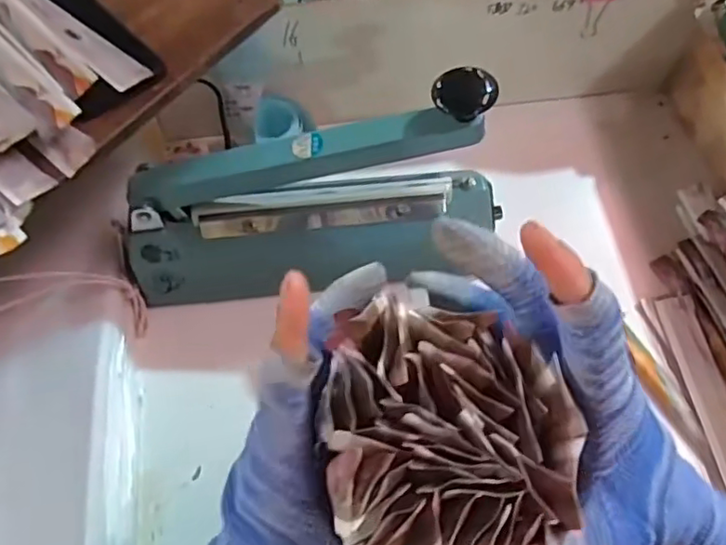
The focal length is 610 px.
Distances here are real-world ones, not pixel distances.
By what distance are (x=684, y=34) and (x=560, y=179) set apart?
21.6 centimetres

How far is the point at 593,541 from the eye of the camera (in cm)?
21.2

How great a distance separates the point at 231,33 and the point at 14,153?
0.622ft

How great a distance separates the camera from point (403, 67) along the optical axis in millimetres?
628

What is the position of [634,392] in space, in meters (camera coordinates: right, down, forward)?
(0.103, 0.046, 0.227)

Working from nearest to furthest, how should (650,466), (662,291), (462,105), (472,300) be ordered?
(650,466) → (472,300) → (462,105) → (662,291)

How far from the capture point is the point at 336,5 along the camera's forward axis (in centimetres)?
56.5

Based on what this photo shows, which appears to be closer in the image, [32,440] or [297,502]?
[297,502]

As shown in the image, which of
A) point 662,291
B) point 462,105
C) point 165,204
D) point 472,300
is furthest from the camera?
point 662,291

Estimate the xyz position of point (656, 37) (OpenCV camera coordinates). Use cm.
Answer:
(31.5, -25.2, 63.7)

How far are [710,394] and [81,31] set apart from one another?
1.884 ft

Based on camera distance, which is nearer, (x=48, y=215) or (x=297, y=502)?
(x=297, y=502)

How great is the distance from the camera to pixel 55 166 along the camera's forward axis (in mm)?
424

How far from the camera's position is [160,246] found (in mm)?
487

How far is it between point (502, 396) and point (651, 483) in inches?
2.53

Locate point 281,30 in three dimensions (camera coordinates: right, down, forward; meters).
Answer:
(-0.074, -0.221, 0.557)

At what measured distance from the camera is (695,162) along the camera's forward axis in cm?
63.0

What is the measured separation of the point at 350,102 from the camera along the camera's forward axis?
2.121ft

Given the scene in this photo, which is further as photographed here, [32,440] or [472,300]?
[32,440]

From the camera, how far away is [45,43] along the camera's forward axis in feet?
1.491

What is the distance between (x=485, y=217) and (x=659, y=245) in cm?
19.7

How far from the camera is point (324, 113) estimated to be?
64.2cm

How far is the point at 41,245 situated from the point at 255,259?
0.175 metres
